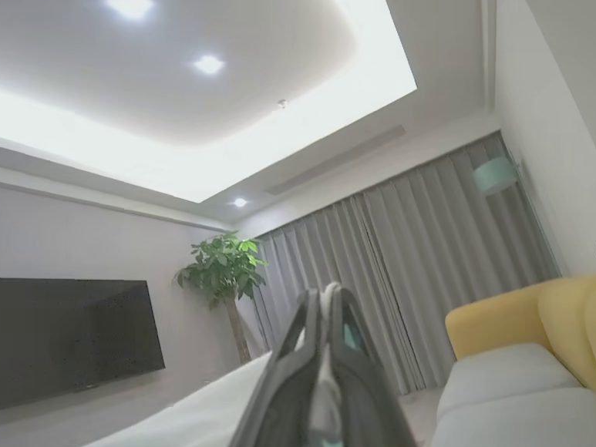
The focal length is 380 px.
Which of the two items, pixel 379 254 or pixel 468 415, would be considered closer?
pixel 468 415

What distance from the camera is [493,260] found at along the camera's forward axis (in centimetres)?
325.0

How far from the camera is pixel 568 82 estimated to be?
154.9cm

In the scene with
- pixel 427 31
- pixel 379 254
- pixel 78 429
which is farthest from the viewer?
pixel 379 254

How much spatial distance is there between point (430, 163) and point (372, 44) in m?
1.47

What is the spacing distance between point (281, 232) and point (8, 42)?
2775mm

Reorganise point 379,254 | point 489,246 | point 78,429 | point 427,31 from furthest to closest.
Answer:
1. point 379,254
2. point 489,246
3. point 427,31
4. point 78,429

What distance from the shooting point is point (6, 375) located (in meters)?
1.96

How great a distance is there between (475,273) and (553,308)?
1.68 metres

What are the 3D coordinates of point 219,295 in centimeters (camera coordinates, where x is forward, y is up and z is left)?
(356.7, -68.0, 73.8)

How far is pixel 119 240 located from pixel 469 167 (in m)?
3.09

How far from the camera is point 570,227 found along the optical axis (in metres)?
2.21

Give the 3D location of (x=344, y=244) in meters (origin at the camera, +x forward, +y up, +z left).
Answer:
(3.920, -0.222, -0.480)

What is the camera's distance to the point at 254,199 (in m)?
4.21

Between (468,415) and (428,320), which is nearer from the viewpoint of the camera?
(468,415)

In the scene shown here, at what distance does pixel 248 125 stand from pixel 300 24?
3.128 feet

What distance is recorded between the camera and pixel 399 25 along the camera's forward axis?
239.4cm

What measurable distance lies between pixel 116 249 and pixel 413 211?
103.23 inches

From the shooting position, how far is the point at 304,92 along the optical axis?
2882 millimetres

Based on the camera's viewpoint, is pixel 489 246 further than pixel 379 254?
No

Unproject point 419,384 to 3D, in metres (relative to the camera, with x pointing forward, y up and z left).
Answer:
(3.328, -1.502, -1.134)

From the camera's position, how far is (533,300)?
2.27 m

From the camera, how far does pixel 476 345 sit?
2.43 meters
